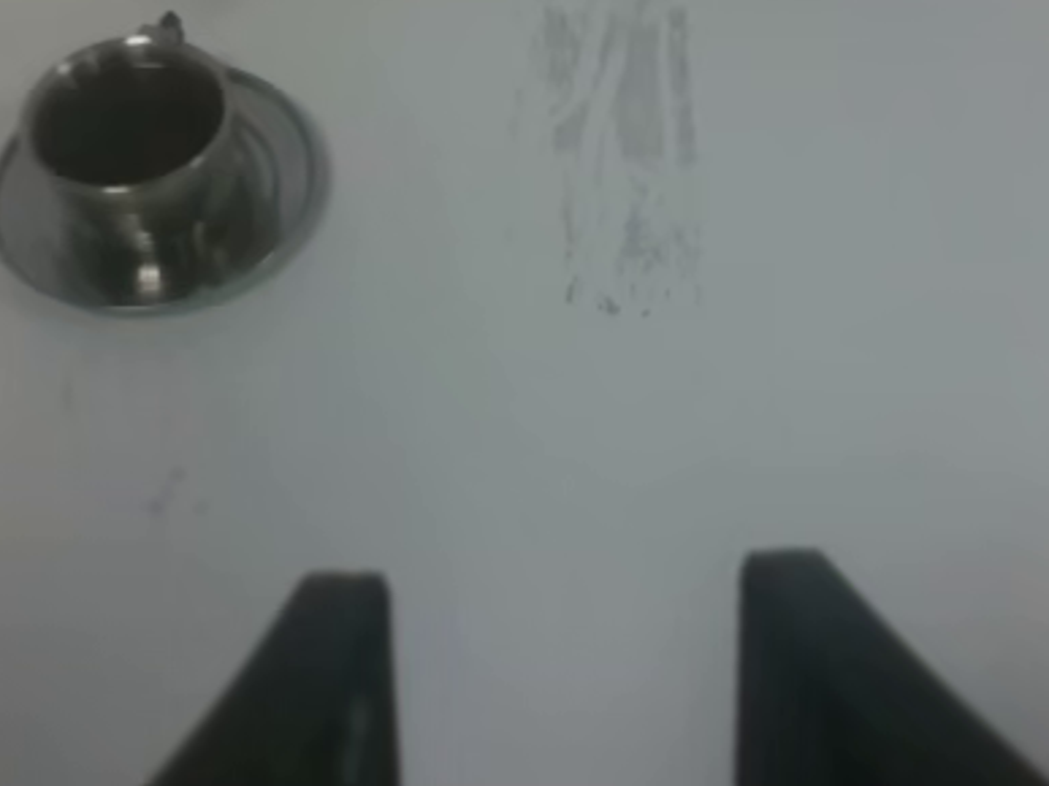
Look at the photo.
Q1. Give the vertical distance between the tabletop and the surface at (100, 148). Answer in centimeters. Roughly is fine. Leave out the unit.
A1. 3

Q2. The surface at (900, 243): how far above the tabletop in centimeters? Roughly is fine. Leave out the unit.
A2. 0

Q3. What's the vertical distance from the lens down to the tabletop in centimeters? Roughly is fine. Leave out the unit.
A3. 36

